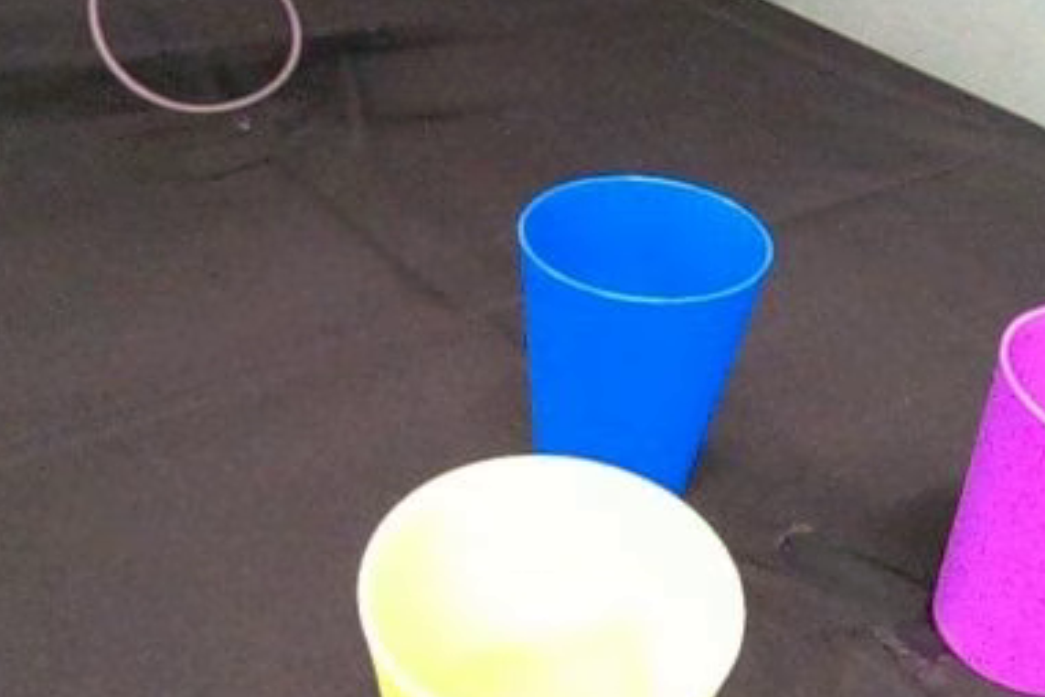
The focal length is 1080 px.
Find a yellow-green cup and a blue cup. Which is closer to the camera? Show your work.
Yellow-green cup: pixel (552, 607), depth ~ 20.9 cm
Blue cup: pixel (643, 270), depth ~ 30.7 cm
Comparison: 20.9 < 30.7
Closer to the camera: yellow-green cup
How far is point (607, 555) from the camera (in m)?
0.203
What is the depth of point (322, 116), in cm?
51.1
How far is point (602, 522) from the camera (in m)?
0.200
